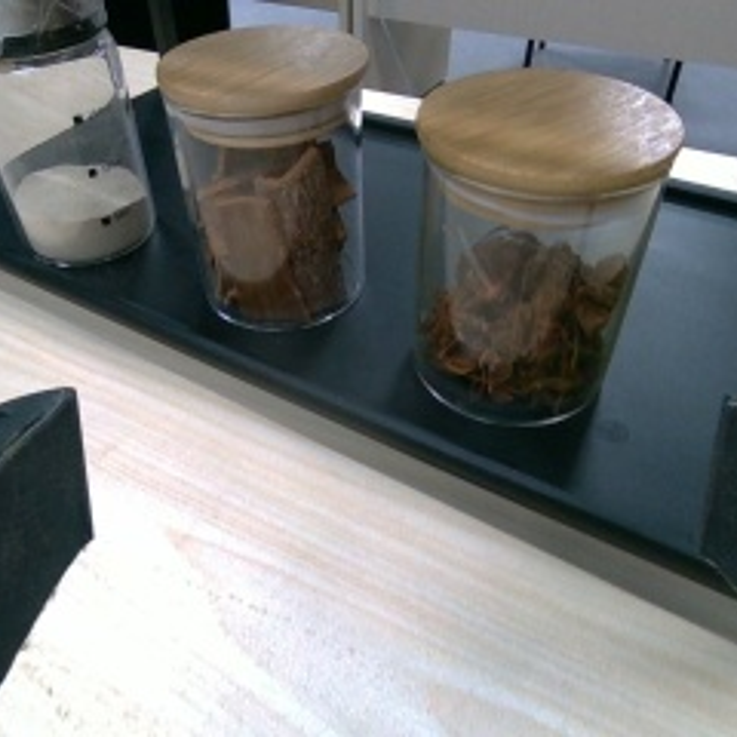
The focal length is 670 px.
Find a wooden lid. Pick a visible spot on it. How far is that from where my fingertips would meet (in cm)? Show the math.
Where the fingertips would meet: pixel (380, 408), depth: about 11.2 cm
Wooden lid: pixel (538, 130), depth: about 17.0 cm
Ahead = object depth - fingertip depth = 17.0 - 11.2 = 5.8 cm
Right of the fingertips: about 4.5 cm
Down from the fingertips: about -6.7 cm
Straight-line distance = sqrt(ahead^2 + right^2 + down^2) = sqrt(5.8^2 + 4.5^2 + (-6.7)^2) = 9.9 cm
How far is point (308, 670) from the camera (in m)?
0.167
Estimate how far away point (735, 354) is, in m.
0.232
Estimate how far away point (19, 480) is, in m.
0.068
